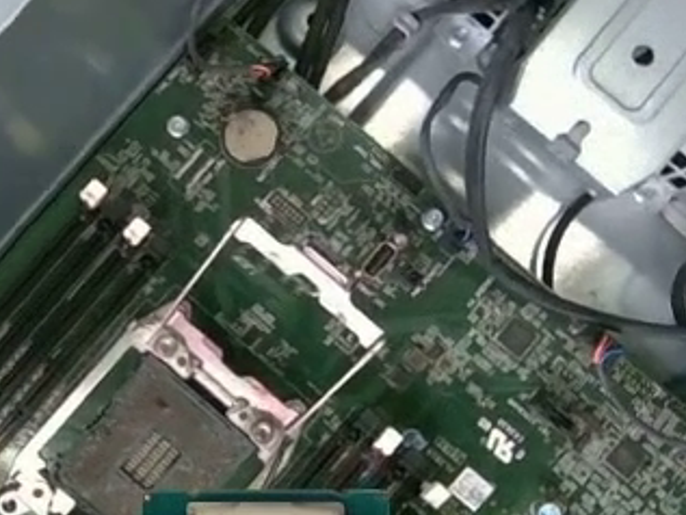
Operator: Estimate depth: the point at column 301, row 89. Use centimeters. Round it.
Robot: approx. 33 cm
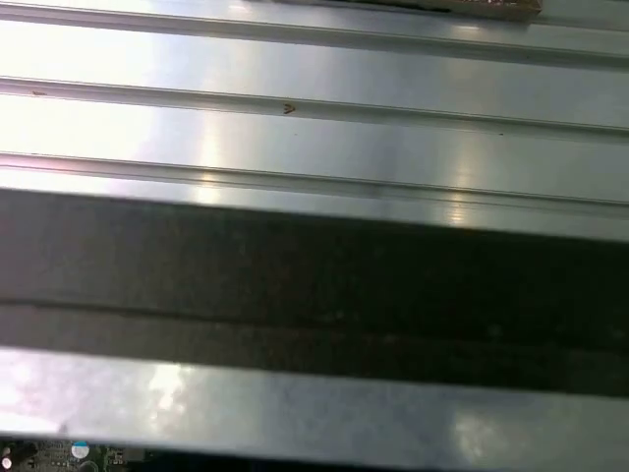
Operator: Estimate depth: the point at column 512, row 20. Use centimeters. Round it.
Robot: approx. 21 cm
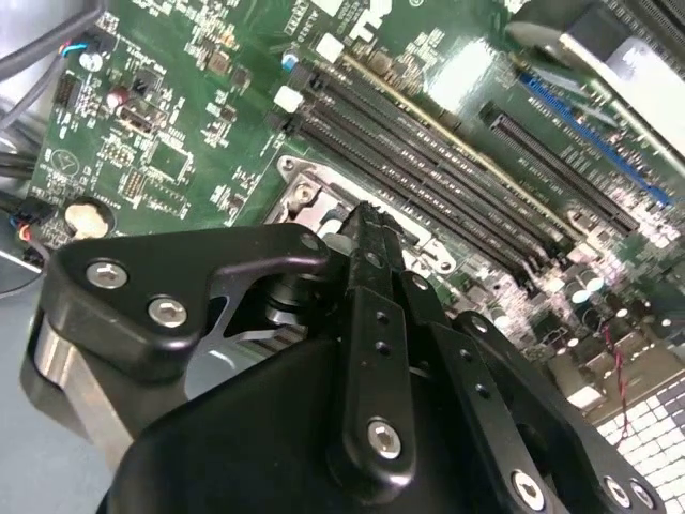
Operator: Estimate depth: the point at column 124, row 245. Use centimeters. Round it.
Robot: approx. 8 cm
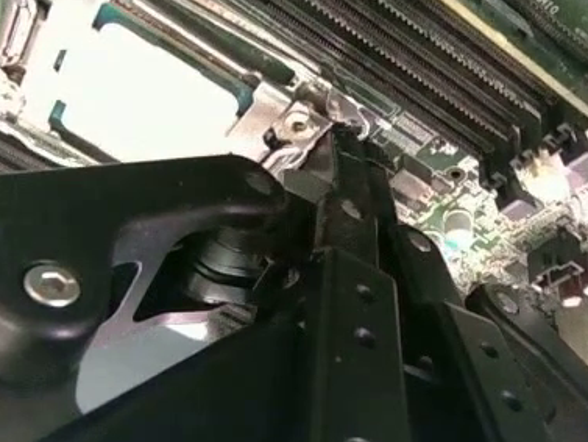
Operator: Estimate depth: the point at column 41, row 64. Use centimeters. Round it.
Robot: approx. 16 cm
